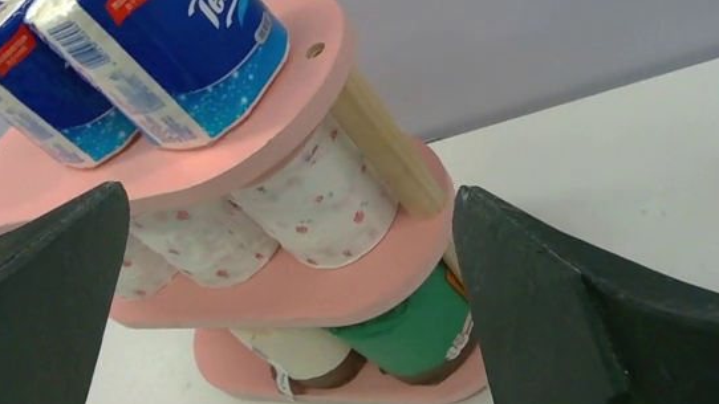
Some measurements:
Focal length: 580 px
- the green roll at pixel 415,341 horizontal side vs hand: Right
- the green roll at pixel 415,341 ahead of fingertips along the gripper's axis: 0.086 m
